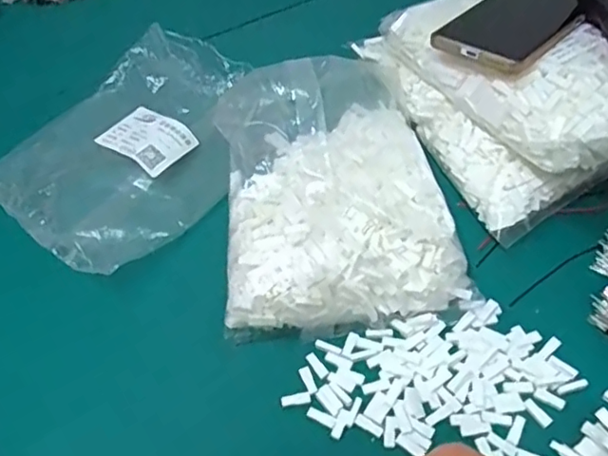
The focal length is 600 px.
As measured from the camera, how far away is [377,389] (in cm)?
40.5

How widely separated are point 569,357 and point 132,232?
1.147 feet

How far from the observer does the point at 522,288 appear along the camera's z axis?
1.498 feet

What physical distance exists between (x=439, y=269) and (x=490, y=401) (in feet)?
0.317

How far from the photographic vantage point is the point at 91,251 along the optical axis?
464 millimetres

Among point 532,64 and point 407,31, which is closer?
point 532,64

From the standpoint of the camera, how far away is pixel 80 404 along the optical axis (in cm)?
54.3

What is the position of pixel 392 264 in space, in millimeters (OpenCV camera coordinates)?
(64, 27, 433)

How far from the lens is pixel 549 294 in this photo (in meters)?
0.452

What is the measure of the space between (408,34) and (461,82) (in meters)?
0.082

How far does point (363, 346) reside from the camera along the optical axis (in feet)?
1.390

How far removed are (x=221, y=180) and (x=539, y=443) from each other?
319 millimetres

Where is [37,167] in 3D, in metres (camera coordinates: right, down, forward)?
(-0.232, -0.053, 0.521)

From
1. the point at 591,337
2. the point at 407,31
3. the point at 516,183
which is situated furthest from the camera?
the point at 407,31

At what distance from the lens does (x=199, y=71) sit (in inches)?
24.13

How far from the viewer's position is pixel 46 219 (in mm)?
483

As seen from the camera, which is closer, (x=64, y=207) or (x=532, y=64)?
(x=532, y=64)

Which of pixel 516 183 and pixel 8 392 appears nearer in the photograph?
pixel 516 183

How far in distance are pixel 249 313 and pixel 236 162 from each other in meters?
0.132

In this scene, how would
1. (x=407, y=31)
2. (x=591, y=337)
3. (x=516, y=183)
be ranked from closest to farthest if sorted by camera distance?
1. (x=591, y=337)
2. (x=516, y=183)
3. (x=407, y=31)

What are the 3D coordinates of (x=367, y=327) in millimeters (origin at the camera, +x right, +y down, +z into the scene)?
(46, 72, 431)

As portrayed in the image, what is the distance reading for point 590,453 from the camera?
35.8 centimetres

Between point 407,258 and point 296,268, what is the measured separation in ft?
0.271
